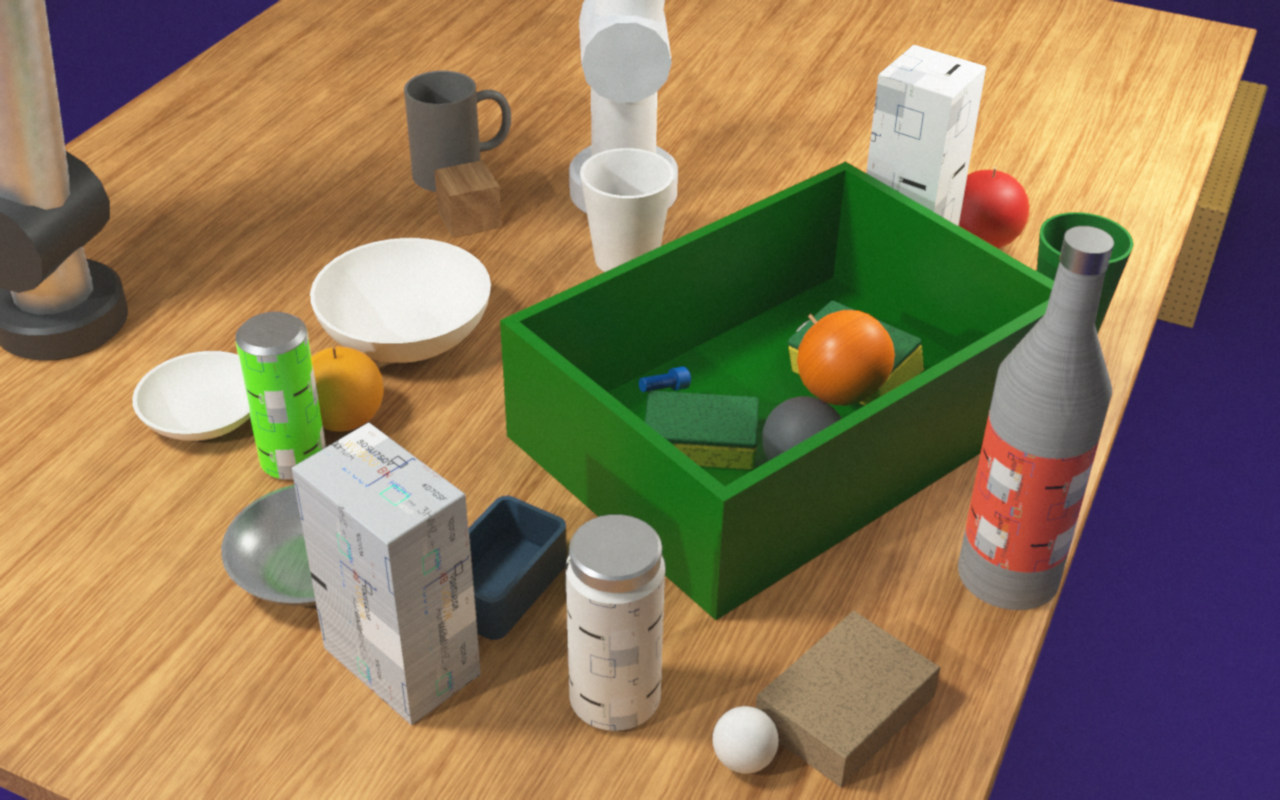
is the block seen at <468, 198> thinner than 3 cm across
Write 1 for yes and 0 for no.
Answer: 0
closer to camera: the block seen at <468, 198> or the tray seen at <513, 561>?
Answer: The tray.
